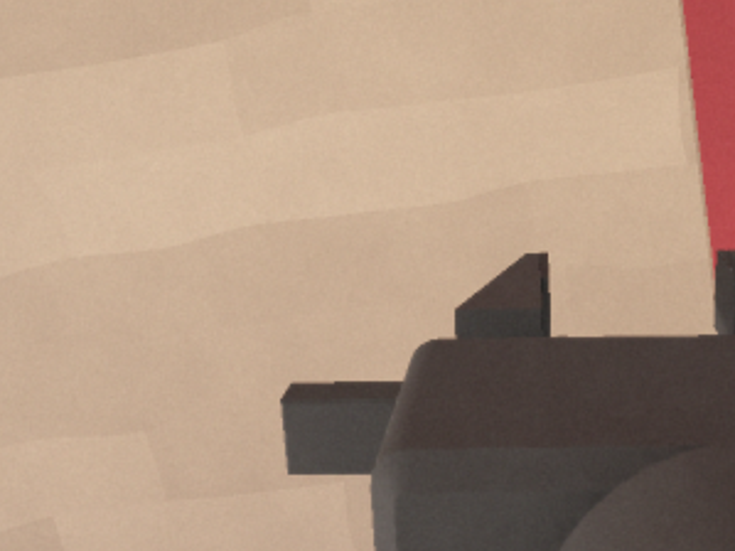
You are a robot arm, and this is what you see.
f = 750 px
The depth of the surface at (502, 215) is 323 millimeters.
The distance from the camera to the surface at (28, 380) is 400 millimeters.
Between the surface at (502, 215) and the surface at (276, 414), the distance is 144 millimeters.
Of the surface at (79, 8) and the surface at (276, 414), the lower depth value goes to the surface at (79, 8).
The depth of the surface at (50, 266) is 376 millimeters.
The estimated distance from the surface at (28, 380) to the surface at (79, 8) is 175 millimeters.
